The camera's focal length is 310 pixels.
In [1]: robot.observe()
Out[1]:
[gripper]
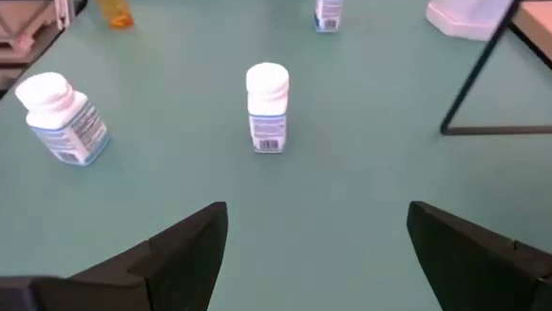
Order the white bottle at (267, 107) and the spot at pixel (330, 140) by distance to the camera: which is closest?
The white bottle at (267, 107)
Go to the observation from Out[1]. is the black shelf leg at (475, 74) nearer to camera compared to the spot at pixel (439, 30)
Yes
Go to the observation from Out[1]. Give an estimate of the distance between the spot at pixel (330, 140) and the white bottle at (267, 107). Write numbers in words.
Nine centimetres
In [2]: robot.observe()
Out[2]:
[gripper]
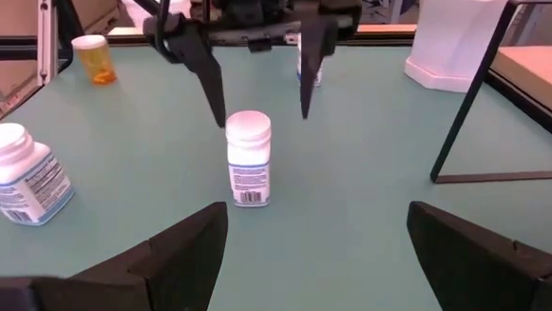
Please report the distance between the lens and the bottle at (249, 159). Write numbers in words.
Twenty-six centimetres
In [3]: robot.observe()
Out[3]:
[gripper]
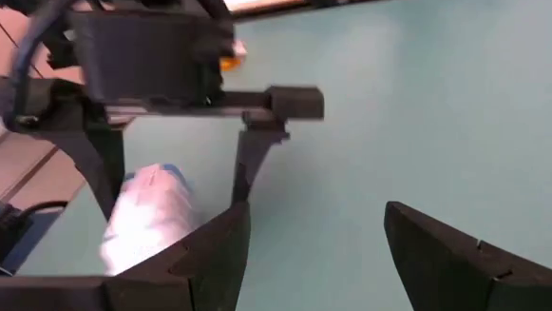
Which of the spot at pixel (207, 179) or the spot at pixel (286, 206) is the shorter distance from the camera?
The spot at pixel (286, 206)
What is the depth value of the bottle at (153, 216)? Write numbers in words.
Seventeen centimetres
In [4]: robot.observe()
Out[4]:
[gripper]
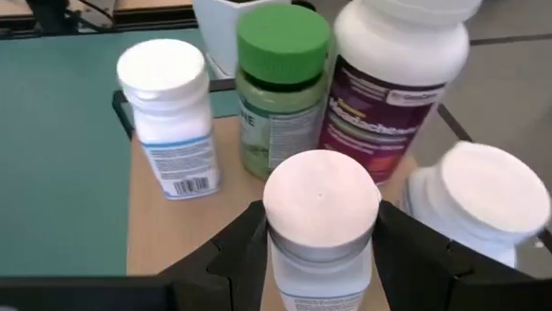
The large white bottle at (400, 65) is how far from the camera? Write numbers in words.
Thirteen centimetres
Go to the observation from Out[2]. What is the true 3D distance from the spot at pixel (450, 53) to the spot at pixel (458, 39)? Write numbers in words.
Two centimetres
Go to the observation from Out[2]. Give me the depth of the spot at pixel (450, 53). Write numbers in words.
Forty-four centimetres
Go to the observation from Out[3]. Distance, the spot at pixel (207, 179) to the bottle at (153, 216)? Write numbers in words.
Eight centimetres
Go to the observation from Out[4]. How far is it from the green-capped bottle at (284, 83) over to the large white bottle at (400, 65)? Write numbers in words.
Five centimetres
